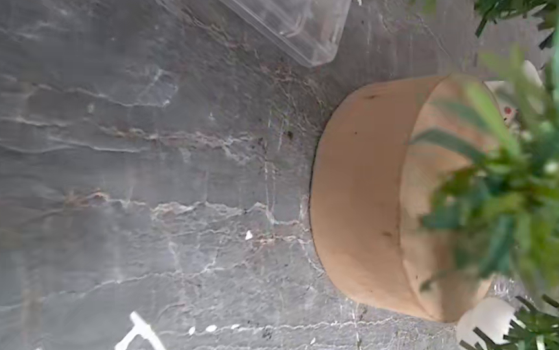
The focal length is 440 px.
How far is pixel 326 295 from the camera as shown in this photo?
20.2 cm

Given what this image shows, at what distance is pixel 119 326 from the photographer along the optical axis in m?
0.15

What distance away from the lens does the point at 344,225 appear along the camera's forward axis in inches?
7.14

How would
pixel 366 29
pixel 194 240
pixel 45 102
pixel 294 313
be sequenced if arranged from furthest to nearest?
1. pixel 366 29
2. pixel 294 313
3. pixel 194 240
4. pixel 45 102

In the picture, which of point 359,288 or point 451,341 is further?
point 451,341

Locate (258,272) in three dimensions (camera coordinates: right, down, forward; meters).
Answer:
(-0.007, 0.037, 0.180)

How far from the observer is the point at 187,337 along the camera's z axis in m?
0.16

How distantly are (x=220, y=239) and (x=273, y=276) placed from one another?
2.8 cm

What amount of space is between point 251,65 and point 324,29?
1.68 inches

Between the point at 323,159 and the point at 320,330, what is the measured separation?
75 mm

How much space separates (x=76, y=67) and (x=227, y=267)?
7.5 centimetres

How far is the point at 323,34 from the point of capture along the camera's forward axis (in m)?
0.20

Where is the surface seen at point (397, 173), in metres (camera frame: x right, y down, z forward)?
(0.045, -0.001, 0.161)

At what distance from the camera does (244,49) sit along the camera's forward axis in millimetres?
177

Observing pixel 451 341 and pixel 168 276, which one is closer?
pixel 168 276

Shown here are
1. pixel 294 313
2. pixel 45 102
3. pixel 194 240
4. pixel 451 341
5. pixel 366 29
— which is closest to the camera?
pixel 45 102

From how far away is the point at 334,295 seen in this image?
0.20m

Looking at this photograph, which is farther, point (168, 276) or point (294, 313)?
point (294, 313)

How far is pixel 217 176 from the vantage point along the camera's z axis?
170 millimetres

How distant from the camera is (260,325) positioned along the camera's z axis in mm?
180

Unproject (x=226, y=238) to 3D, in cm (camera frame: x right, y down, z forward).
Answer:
(-1.8, 2.3, 17.2)

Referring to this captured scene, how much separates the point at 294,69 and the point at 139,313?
0.344ft

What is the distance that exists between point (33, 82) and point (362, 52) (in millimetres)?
133
